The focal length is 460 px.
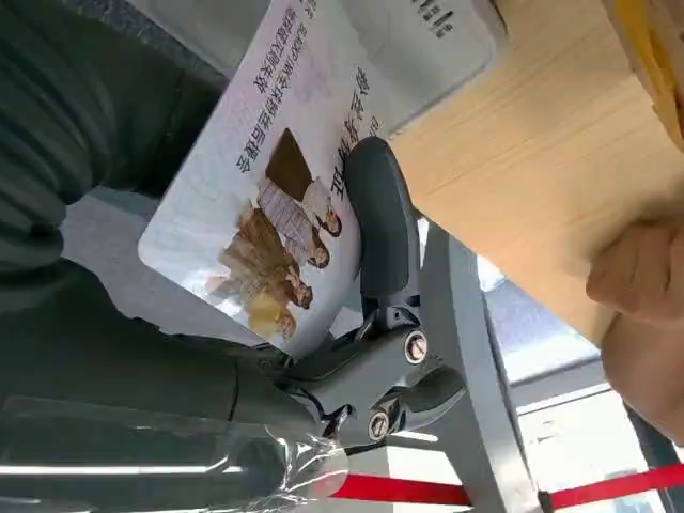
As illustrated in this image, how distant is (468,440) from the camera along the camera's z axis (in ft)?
3.59

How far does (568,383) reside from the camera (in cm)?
307.8

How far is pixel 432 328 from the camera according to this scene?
1250 mm

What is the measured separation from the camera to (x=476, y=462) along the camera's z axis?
1066mm
